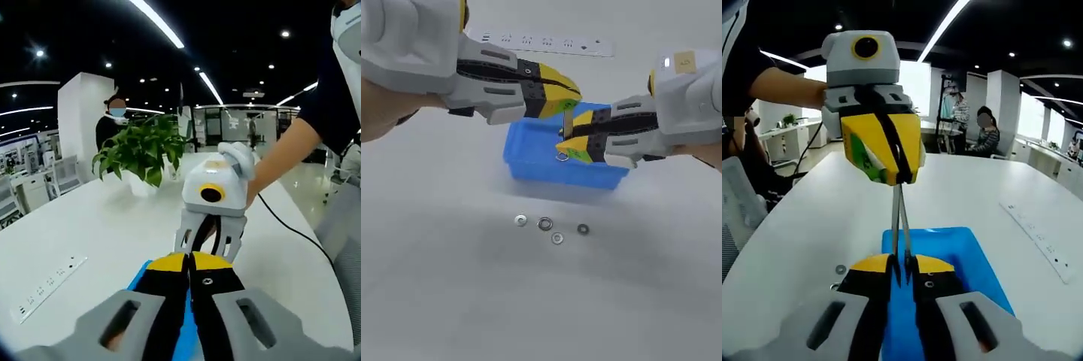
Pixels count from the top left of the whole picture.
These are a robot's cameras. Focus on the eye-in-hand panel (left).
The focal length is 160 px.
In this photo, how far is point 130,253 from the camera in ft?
1.12

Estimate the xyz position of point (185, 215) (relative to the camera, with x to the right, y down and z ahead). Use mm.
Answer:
(6, 47, 210)

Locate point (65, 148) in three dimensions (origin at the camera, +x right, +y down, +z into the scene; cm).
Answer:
(-254.7, -69.8, 276.8)

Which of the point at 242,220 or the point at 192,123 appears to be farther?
the point at 192,123

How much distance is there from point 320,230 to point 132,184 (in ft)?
2.35

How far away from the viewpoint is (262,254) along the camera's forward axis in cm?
29.1

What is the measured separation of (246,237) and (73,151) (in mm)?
3388

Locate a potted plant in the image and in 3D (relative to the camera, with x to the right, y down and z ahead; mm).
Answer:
[140, 150], at (-140, -107, 542)

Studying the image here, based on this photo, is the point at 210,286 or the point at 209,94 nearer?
the point at 210,286

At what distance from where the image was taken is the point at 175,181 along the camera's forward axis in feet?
2.75

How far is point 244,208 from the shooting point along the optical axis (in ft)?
0.57

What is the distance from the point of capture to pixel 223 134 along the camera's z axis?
5.44m

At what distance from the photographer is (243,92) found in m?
4.79

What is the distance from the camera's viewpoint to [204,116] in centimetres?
541.7

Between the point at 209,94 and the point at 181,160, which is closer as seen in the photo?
the point at 181,160

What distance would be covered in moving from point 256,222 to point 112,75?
4.17m

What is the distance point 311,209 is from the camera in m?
1.78

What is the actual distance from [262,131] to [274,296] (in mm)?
5997
